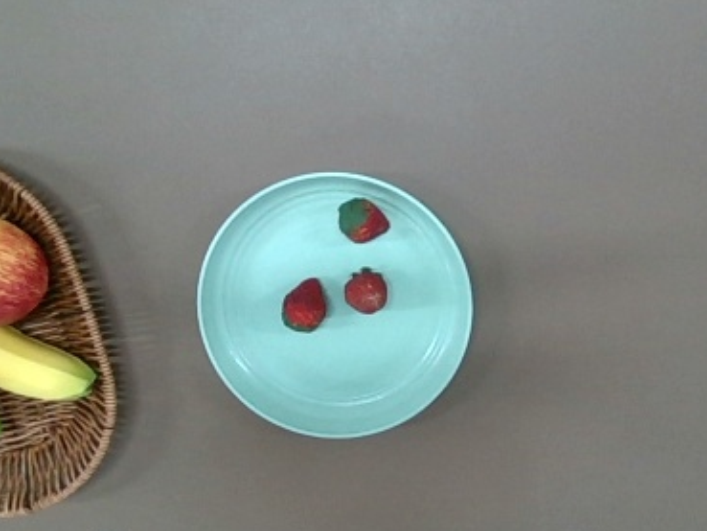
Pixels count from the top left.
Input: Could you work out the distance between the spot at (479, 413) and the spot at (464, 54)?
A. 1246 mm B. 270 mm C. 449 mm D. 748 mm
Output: B
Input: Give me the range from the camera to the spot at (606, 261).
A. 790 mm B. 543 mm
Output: B
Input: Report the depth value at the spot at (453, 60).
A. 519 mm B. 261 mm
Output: A
